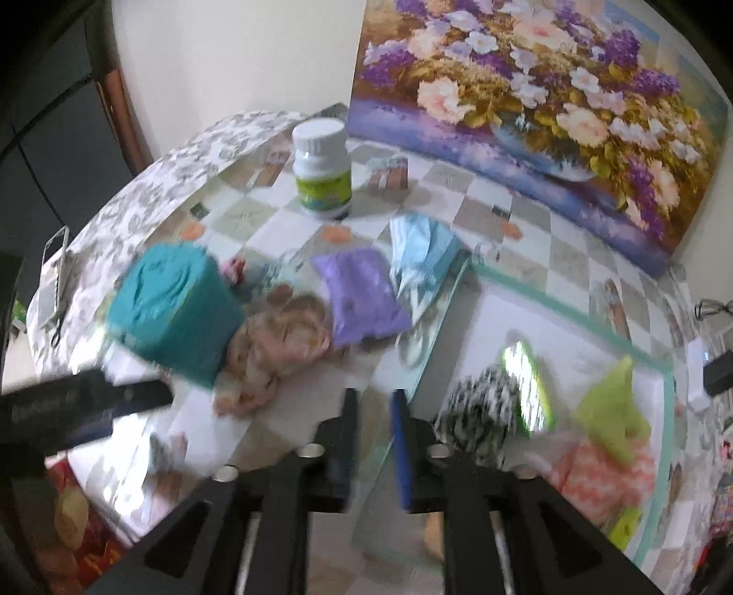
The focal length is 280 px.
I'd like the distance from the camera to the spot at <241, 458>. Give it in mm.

172 mm

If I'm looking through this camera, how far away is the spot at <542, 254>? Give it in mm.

277 mm

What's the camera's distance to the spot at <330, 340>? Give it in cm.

22 cm

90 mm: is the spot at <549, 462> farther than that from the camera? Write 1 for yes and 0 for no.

1

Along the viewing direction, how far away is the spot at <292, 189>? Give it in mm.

317 mm

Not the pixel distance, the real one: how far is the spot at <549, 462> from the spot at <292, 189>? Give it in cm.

40 cm

